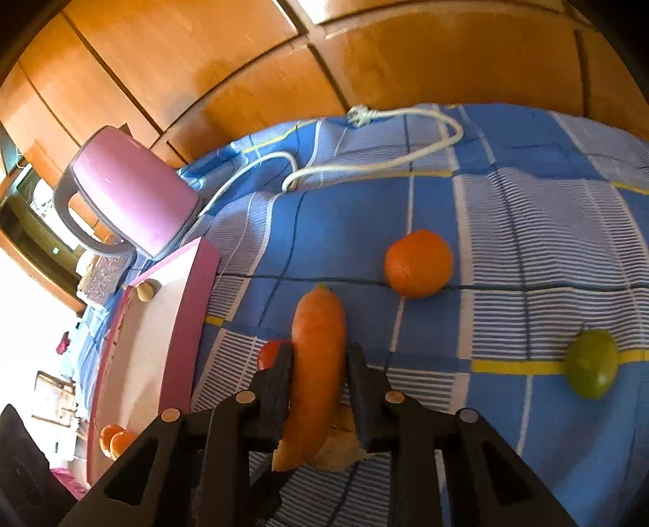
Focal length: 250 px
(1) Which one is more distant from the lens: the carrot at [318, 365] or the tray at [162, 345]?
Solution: the tray
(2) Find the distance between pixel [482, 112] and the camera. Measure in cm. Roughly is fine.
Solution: ~20 centimeters
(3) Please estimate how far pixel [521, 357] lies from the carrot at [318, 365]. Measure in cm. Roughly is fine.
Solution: ~10 centimeters
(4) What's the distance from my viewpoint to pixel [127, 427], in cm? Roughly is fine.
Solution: ~17 centimeters
